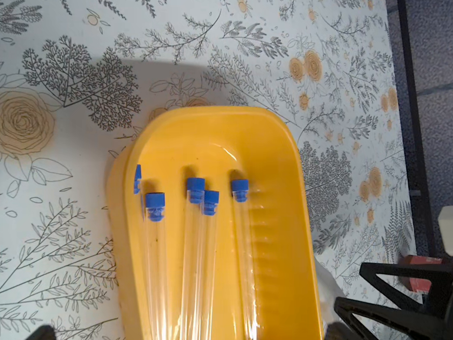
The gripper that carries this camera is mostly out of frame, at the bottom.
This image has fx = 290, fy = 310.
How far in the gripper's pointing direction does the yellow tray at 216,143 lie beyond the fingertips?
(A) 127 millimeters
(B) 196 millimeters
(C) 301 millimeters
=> (B) 196 millimeters
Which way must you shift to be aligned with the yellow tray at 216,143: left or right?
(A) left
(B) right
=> (B) right
